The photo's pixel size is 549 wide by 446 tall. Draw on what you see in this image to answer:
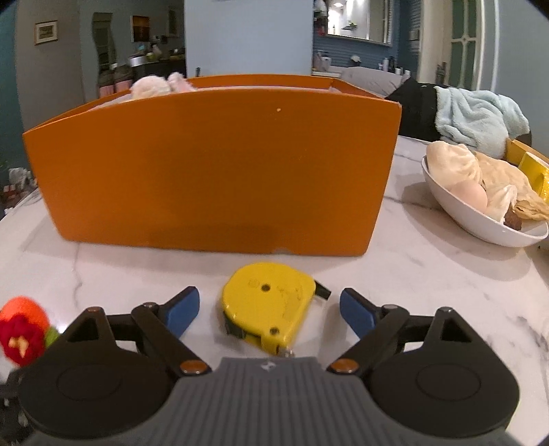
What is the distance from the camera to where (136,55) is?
2010 mm

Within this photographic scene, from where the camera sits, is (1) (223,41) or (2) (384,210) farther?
(1) (223,41)

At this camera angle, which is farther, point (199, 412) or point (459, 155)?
point (459, 155)

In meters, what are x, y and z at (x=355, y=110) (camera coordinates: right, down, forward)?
(0.042, -0.070, 0.125)

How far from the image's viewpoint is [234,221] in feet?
0.571

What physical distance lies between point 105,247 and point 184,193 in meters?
0.103

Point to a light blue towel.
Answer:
(477, 116)

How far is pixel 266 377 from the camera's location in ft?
0.173

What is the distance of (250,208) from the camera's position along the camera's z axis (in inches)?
6.60

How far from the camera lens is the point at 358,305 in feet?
0.368

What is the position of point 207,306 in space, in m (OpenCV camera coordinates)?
(-0.045, 0.043, 0.149)

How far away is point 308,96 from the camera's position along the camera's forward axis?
0.123 metres

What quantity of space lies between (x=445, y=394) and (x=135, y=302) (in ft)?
0.565

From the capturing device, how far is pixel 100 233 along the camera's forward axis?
18.5 cm

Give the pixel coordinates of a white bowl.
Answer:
(480,223)

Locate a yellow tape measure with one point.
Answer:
(266, 305)

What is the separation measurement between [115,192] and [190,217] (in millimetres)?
66

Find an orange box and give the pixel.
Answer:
(213, 171)

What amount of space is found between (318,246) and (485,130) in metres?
0.568

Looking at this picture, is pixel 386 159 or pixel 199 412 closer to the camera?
pixel 199 412

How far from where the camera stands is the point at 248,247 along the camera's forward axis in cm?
18.7
